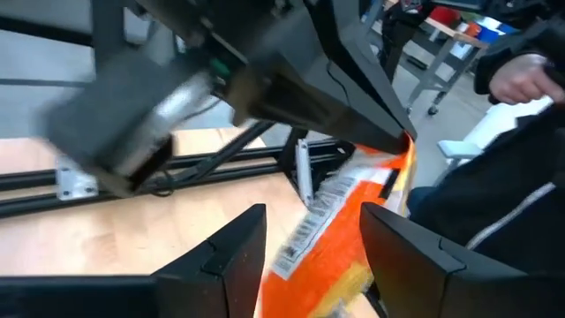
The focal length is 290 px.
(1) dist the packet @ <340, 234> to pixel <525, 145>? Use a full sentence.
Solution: Measured in 3D, the distance from the packet @ <340, 234> to pixel <525, 145> is 74.4 cm.
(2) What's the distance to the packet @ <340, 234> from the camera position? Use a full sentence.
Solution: The camera sees the packet @ <340, 234> at a depth of 11.4 cm.
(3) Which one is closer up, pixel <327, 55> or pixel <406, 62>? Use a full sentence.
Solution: From the camera's viewpoint, the closer of pixel <327, 55> and pixel <406, 62> is pixel <327, 55>.
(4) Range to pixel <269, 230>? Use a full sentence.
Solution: Pixel <269, 230> lies at roughly 56.5 cm from the camera.
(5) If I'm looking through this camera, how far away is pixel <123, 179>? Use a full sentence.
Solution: Pixel <123, 179> is at a depth of 9.3 cm.
